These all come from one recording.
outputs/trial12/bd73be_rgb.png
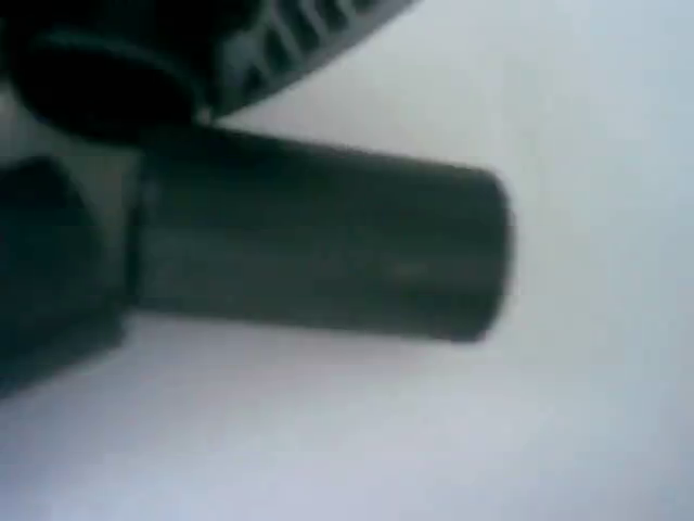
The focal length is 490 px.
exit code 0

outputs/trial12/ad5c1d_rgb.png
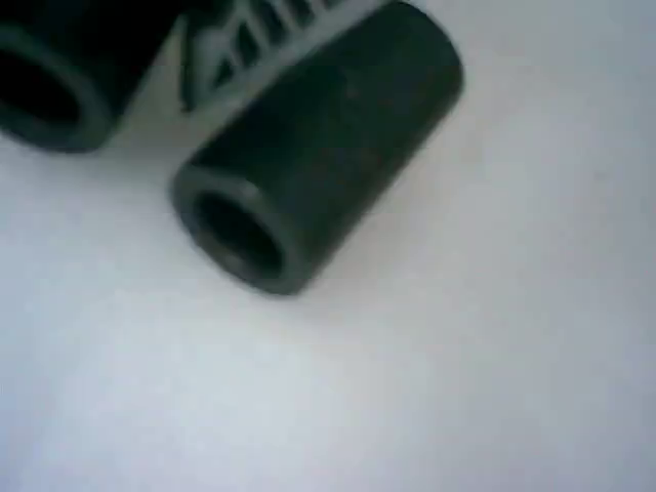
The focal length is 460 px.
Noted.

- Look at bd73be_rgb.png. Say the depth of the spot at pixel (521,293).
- about 13.4 centimetres
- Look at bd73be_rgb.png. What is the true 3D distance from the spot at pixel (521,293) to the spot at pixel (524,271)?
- about 0.6 centimetres
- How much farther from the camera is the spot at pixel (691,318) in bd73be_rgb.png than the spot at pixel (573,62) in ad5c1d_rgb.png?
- 3.5 centimetres
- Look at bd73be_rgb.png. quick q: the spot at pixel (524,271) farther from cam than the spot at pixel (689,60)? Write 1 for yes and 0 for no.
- 1
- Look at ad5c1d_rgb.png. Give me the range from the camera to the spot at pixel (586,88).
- about 9.6 centimetres
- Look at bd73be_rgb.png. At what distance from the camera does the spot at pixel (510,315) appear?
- about 13.7 centimetres
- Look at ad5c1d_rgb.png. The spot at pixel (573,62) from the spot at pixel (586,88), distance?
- about 0.6 centimetres
